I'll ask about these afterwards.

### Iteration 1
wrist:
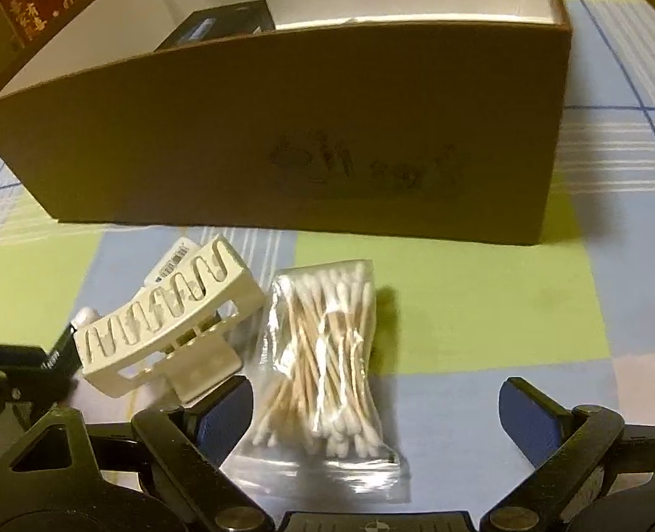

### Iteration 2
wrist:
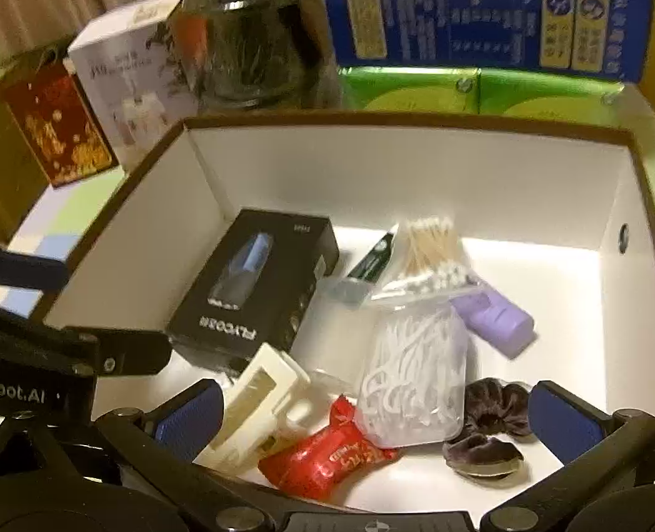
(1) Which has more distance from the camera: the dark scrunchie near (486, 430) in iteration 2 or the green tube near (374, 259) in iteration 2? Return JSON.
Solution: {"estimate": "green tube"}
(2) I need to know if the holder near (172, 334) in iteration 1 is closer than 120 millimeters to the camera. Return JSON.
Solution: {"estimate": false}
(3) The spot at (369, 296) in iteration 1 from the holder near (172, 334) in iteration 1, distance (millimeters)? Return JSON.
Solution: {"estimate_mm": 82}
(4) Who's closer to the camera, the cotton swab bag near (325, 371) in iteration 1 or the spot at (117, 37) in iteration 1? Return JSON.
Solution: {"estimate": "cotton swab bag near (325, 371) in iteration 1"}
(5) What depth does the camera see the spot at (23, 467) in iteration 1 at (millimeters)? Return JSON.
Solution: {"estimate_mm": 68}
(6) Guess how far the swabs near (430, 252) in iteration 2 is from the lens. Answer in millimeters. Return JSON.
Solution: {"estimate_mm": 319}
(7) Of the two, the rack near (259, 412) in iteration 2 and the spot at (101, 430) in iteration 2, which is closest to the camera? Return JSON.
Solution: {"estimate": "spot at (101, 430) in iteration 2"}
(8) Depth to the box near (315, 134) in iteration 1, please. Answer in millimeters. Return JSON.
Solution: {"estimate_mm": 187}
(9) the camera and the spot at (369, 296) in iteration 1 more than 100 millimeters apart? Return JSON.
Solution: {"estimate": true}
